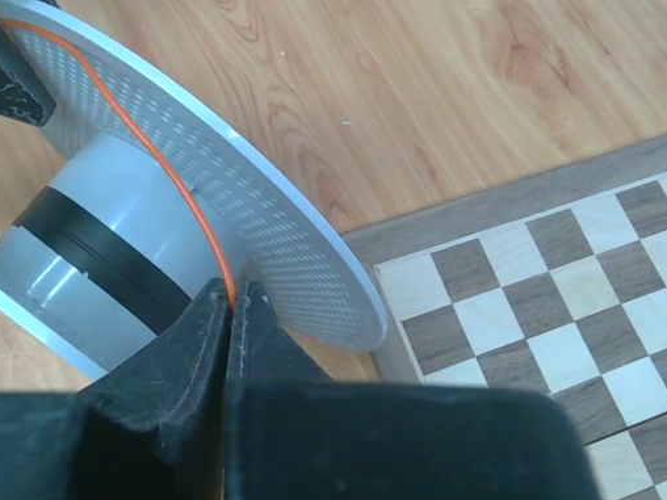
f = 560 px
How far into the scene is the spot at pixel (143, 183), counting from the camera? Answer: From the viewpoint of this photo, the spot at pixel (143, 183) is 0.177 meters away.
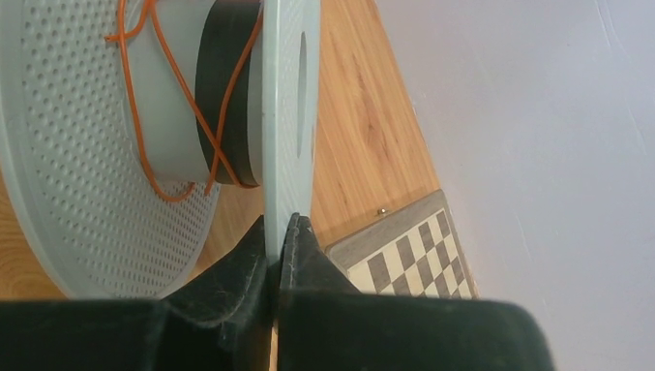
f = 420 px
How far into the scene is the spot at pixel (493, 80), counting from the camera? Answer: From the viewpoint of this photo, the spot at pixel (493, 80) is 0.551 meters away.
